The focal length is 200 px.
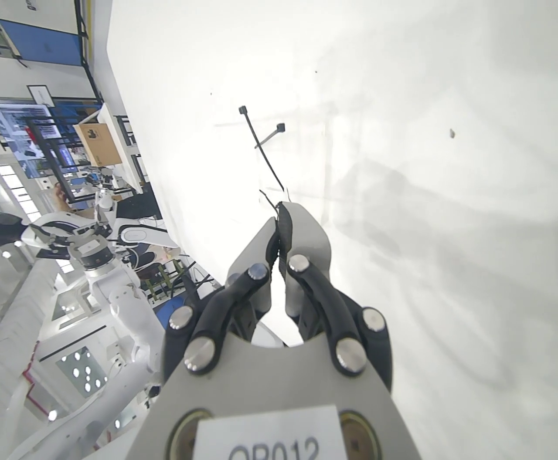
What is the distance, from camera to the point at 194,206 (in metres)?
0.435

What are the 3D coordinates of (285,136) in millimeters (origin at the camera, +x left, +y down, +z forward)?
(6, -72, 174)

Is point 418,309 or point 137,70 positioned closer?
point 418,309

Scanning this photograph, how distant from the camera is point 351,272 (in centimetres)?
16.6

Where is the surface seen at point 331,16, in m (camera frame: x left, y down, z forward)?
(-0.023, -0.119, 0.116)

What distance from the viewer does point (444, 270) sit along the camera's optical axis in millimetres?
113

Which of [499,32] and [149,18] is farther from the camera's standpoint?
[149,18]

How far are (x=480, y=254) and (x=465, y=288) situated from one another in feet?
0.074

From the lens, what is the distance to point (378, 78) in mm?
109

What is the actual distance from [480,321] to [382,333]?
0.085 meters

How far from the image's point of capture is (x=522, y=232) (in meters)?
0.086

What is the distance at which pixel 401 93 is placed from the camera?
0.103 m

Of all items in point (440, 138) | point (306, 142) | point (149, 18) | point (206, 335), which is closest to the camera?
point (206, 335)

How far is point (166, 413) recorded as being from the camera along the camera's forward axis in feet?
0.156

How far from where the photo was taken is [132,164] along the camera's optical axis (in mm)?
1325

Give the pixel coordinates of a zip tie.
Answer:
(269, 201)

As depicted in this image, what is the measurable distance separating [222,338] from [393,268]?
119 millimetres

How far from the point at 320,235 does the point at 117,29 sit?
59.1cm
